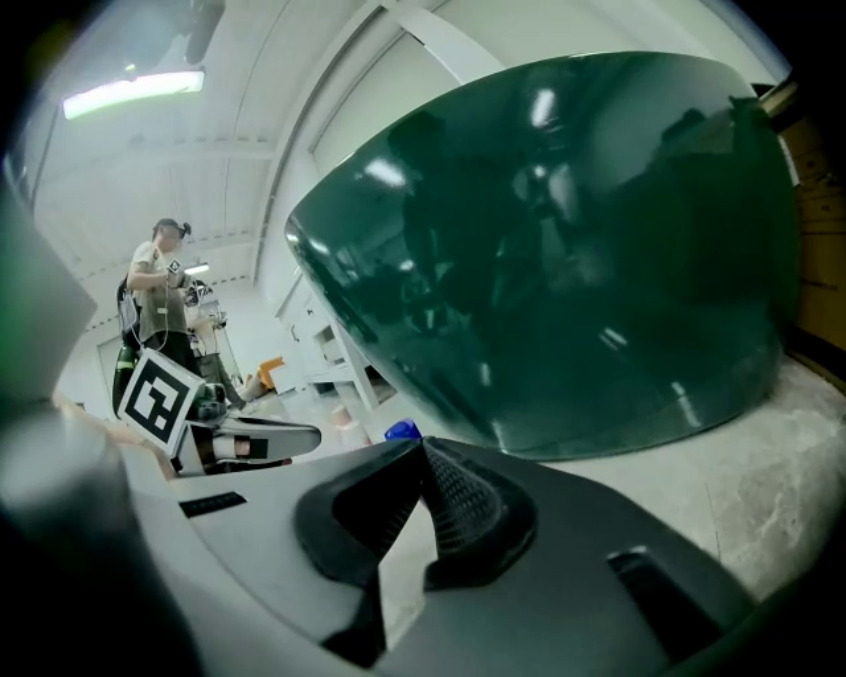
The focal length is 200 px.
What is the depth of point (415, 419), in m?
0.65
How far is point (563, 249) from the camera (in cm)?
16.1
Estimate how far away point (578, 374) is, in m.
0.20
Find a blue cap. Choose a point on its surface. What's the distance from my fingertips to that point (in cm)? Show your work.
Where the fingertips would meet: pixel (411, 431), depth ≈ 10.7 cm
Blue cap: pixel (403, 431), depth ≈ 26.3 cm
Forward = object depth − fingertip depth = 26.3 − 10.7 = 15.6 cm
Right of the fingertips ≈ -2.1 cm
Down from the fingertips ≈ 7.9 cm
Distance = √(forward² + right² + down²) = √(15.6² + (-2.1)² + 7.9²) = 17.6 cm
